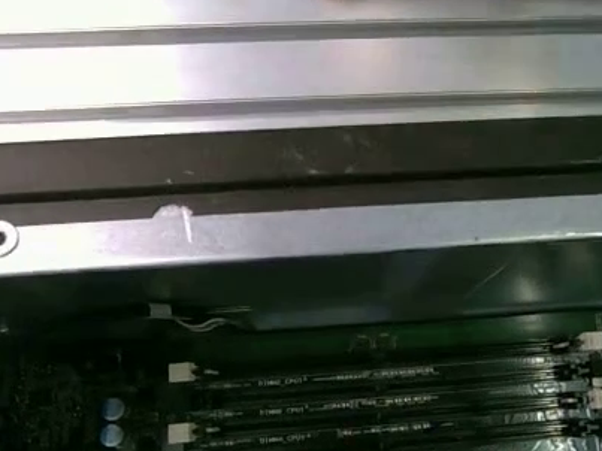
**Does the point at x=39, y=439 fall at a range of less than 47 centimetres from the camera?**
Yes

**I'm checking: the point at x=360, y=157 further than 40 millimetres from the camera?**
Yes

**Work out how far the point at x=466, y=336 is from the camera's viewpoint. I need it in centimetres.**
~22.3 centimetres

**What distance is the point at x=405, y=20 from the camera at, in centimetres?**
~28.7 centimetres

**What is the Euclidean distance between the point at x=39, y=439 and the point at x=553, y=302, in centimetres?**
~19.6 centimetres

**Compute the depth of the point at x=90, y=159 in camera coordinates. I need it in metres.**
~0.085 metres

